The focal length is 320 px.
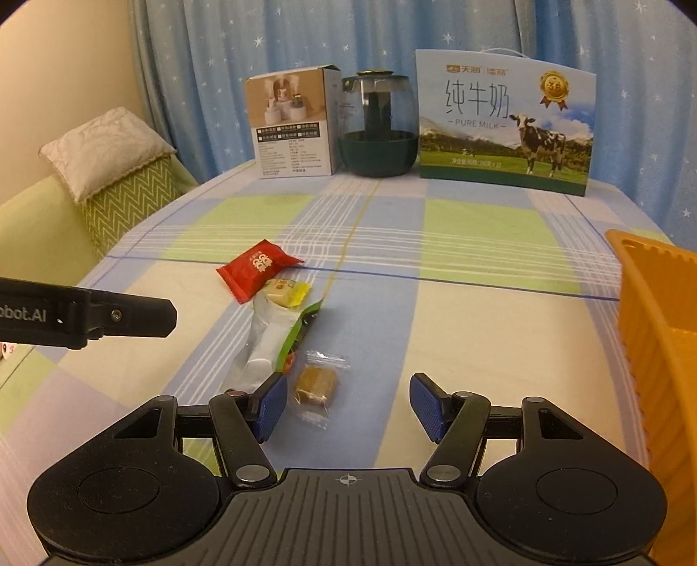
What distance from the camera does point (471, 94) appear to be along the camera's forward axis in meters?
0.365

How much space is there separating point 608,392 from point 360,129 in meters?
0.462

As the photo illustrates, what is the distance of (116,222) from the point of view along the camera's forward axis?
0.889 meters

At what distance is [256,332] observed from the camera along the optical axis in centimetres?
20.4

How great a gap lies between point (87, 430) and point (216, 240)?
0.252 metres

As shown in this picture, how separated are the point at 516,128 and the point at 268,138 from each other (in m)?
0.387

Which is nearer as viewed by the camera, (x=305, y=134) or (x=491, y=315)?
(x=491, y=315)

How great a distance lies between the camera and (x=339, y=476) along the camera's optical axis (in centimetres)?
5.7

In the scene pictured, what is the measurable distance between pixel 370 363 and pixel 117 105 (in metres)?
1.613

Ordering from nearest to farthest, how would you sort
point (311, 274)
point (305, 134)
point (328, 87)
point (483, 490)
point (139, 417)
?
point (483, 490) → point (139, 417) → point (311, 274) → point (328, 87) → point (305, 134)

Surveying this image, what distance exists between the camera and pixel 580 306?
0.216 metres

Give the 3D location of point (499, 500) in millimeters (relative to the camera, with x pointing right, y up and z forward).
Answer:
(27, -36, 46)

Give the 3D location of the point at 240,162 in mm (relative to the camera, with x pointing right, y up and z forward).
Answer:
(-396, 516, 1097)

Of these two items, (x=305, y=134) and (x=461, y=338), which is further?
(x=305, y=134)

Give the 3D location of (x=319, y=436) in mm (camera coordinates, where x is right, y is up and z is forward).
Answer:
(-15, -71, 163)

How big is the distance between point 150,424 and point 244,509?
0.149ft

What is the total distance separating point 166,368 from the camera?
0.208 meters

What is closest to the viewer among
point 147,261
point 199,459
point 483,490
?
point 483,490

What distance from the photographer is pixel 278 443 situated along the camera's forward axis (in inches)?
6.35

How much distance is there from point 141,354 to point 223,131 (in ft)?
3.607

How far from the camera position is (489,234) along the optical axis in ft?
1.014

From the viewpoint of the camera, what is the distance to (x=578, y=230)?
0.310 m
